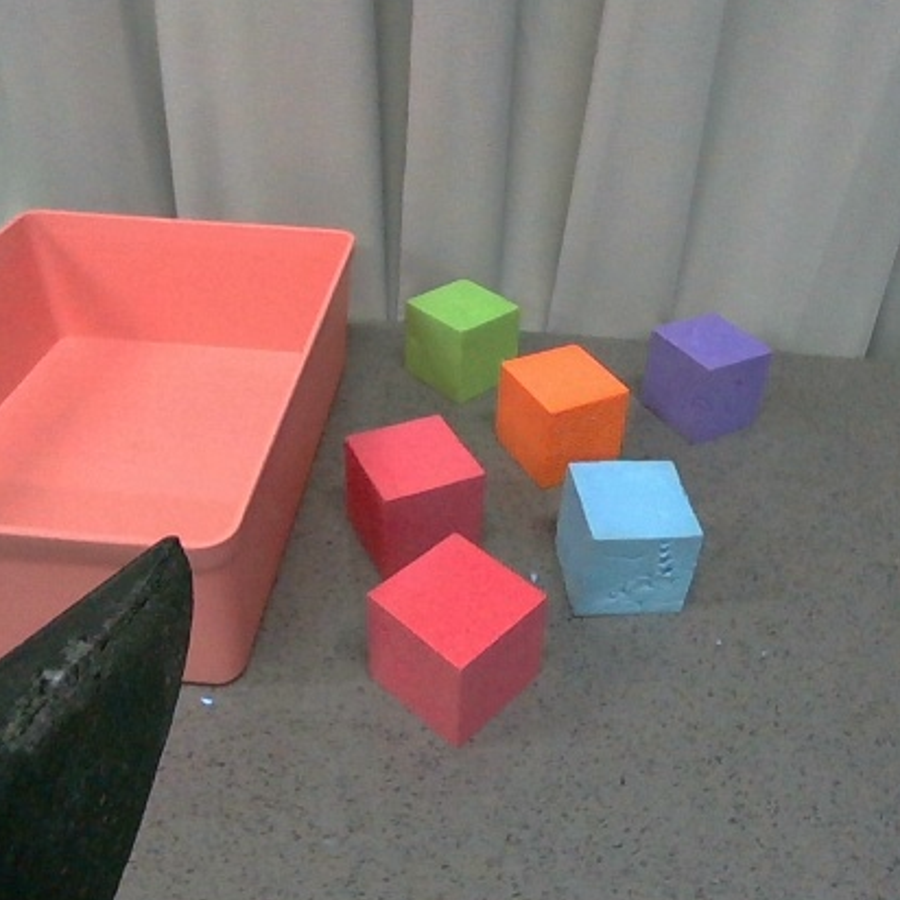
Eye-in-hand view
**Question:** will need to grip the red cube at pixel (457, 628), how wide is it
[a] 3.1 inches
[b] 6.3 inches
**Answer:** a

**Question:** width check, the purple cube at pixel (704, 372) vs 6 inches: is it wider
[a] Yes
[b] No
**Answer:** b

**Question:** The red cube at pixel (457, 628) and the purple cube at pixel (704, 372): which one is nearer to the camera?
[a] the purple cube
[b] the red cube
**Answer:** b

